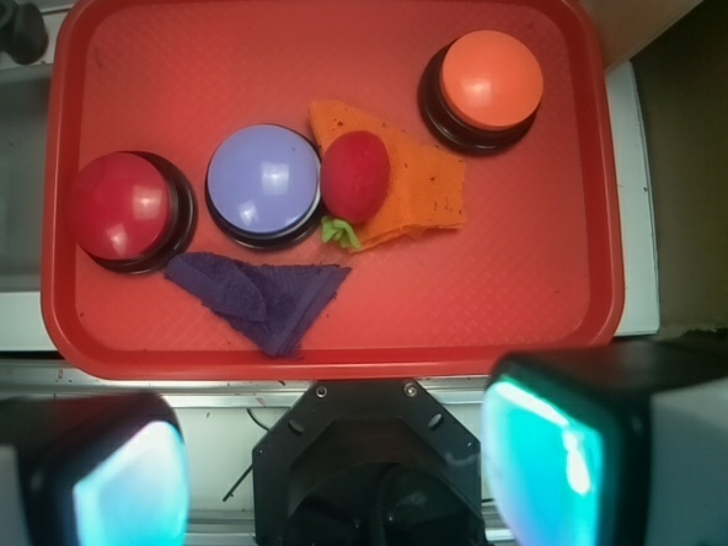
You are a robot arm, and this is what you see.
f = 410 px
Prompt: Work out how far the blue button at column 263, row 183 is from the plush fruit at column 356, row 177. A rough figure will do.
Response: 6 centimetres

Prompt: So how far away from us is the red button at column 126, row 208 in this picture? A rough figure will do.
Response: 25 centimetres

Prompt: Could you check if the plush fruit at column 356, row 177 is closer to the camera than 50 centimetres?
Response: yes

